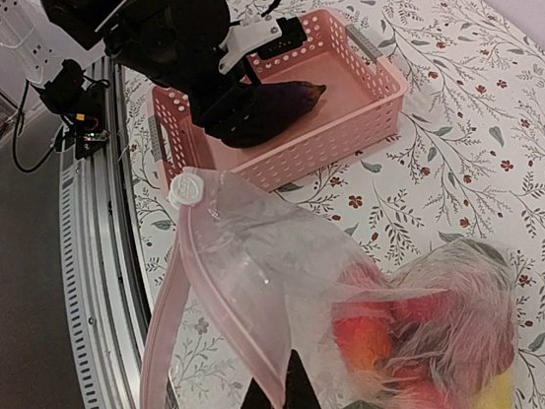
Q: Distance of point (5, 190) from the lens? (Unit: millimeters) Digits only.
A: 592
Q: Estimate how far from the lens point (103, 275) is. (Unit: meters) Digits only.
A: 0.426
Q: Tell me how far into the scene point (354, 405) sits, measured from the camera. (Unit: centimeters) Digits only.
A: 24.3
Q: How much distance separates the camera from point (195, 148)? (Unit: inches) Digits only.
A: 18.4
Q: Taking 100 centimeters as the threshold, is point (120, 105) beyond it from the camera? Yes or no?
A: no
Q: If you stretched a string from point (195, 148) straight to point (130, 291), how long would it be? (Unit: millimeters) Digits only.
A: 218
